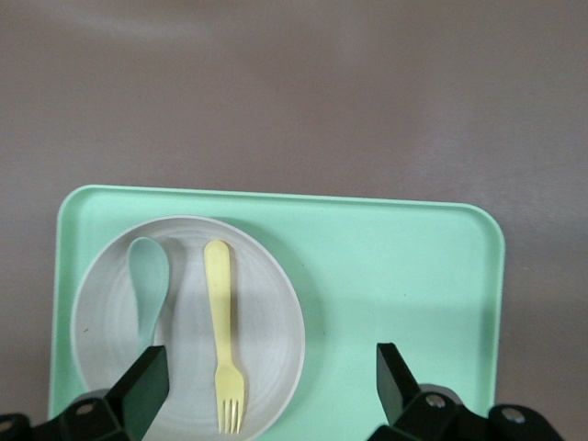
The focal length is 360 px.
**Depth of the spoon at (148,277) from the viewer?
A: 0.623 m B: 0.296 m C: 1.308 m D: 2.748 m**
B

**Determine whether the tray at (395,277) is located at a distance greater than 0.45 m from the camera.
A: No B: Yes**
A

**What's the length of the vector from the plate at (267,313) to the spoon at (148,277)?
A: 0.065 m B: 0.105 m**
B

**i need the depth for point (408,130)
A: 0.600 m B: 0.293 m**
B

